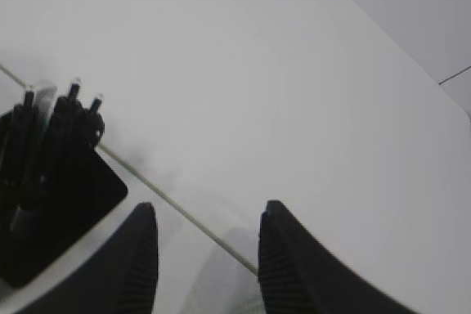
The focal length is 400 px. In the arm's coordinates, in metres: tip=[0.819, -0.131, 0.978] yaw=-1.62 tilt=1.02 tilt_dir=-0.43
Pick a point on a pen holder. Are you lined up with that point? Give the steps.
Pen holder: pixel (29, 219)
Where the gripper would land, going straight down: (47, 288)
Offset right in the image ≈ -0.031 m
Offset up in the image ≈ 0.023 m
Image right, in the arm's axes = (cos(yaw), sin(yaw)) = (cos(-1.62), sin(-1.62)) = (-0.049, -0.999)
Image up, in the arm's axes = (-sin(yaw), cos(yaw)) = (0.999, -0.049)
Move = offset right × image right + offset up × image up = -0.031 × (-0.049, -0.999) + 0.023 × (0.999, -0.049) = (0.024, 0.030) m
Goal = tip + move = (0.819, -0.131) + (0.024, 0.030) = (0.843, -0.101) m
Length of the move = √(0.024² + 0.030²) = 0.038 m
Lined up (within 0.02 m)? 0.038 ≥ 0.02, so no
